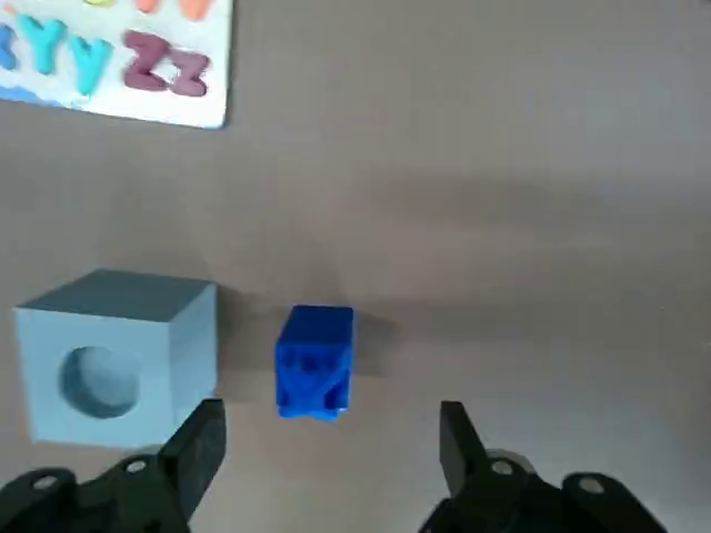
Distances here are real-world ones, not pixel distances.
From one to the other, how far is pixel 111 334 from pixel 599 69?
345 mm

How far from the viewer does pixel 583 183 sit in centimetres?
29.5

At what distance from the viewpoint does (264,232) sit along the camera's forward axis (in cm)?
30.9

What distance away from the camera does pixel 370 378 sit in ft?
1.112

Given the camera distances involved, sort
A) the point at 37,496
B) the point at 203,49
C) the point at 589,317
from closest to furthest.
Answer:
the point at 37,496, the point at 203,49, the point at 589,317

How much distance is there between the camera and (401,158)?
0.961ft

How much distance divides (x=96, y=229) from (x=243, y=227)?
109mm

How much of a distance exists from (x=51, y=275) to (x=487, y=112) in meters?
0.336

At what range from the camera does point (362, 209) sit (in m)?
0.303

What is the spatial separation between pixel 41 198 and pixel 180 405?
7.12 inches

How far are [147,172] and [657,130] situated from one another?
0.348 meters

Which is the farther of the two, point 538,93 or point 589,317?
point 589,317

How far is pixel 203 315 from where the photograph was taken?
0.304m

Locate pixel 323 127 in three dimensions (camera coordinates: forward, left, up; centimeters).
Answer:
(28.8, 2.3, 9.8)

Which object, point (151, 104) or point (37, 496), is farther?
point (151, 104)

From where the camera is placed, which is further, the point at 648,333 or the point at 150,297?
the point at 648,333

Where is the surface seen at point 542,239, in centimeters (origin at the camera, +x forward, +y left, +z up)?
(30.6, -13.2, 2.4)

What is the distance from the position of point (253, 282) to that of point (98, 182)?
0.129m

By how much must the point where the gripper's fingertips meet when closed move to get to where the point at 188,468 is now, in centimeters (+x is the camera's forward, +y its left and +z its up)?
(-4.2, 3.7, -0.2)

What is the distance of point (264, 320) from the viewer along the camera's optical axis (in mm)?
328

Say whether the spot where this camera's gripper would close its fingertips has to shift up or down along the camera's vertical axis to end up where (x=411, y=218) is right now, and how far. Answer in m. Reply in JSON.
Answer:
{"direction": "up", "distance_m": 0.089}

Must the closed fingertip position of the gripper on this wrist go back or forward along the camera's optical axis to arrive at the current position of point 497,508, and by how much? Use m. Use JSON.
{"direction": "back", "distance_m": 0.072}

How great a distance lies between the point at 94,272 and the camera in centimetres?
31.5

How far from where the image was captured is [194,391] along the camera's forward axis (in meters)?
0.300

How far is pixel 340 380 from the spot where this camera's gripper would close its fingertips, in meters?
0.105

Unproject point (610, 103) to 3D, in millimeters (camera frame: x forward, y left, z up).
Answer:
(281, -166, 111)

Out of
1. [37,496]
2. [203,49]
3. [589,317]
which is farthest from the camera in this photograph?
[589,317]
